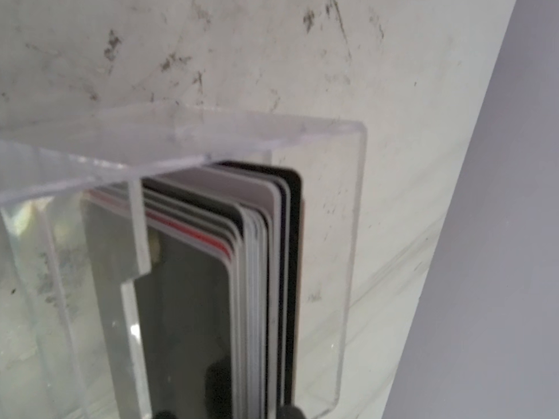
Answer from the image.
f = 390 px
**Question:** Need to know the nearer one: the spot at pixel <526, 146> or the spot at pixel <269, 95>.
**Answer:** spot at pixel <269, 95>

**Question:** How much distance separates the camera from the spot at pixel <557, 328>, in inches? Roughly is fine.
**Answer:** 16

**Question:** In this picture, how far from the camera is the spot at pixel <437, 174>, in inches? Roughly is fine.
**Answer:** 14

**Question:** 10 inches — is the spot at pixel <496, 209> closer than that to the camera?
**Answer:** No

